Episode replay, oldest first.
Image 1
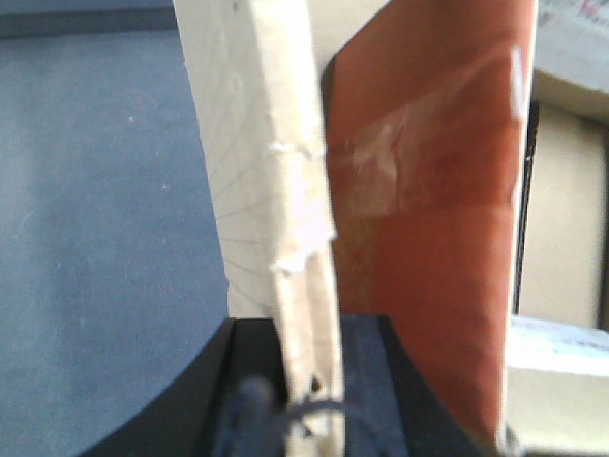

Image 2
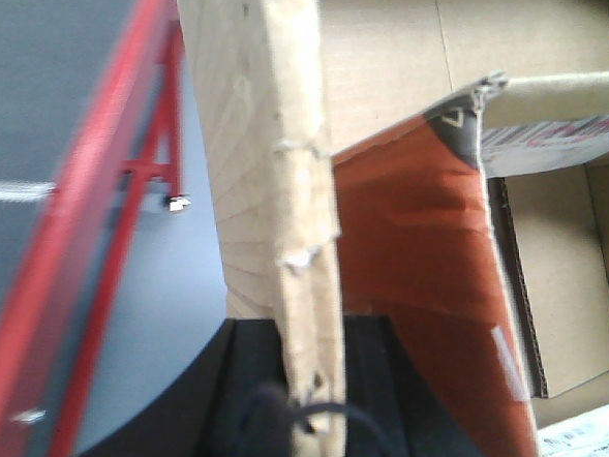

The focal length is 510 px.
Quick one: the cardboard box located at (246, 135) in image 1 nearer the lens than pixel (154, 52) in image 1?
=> yep
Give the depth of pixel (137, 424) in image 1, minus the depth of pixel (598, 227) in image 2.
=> -27.4cm
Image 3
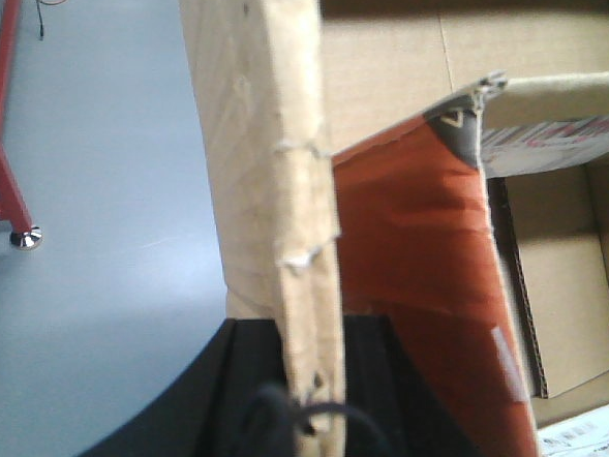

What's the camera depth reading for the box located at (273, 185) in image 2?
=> approx. 8.6cm
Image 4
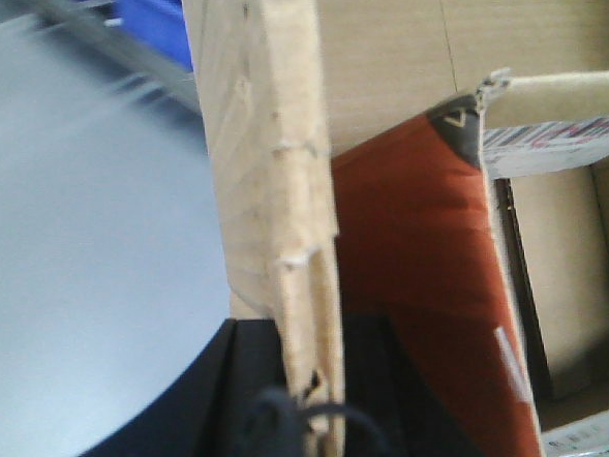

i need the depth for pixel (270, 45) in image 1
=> approx. 7.5cm
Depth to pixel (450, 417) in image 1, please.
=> approx. 7.7cm
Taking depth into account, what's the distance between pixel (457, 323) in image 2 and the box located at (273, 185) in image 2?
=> approx. 9.0cm
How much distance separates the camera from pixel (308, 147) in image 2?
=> approx. 8.2cm
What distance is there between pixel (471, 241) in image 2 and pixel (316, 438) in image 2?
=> approx. 8.2cm
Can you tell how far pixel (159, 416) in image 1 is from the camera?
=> approx. 7.5cm
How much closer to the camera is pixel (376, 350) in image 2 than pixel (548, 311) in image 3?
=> 23.0cm
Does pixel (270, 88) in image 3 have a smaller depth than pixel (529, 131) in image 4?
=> yep
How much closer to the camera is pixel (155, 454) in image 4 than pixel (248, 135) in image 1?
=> 2.7cm
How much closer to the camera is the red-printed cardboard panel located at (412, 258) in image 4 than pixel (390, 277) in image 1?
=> 2.7cm
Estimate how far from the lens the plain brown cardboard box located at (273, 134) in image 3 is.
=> approx. 9.3cm
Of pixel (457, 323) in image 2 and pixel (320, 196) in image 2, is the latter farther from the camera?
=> nope
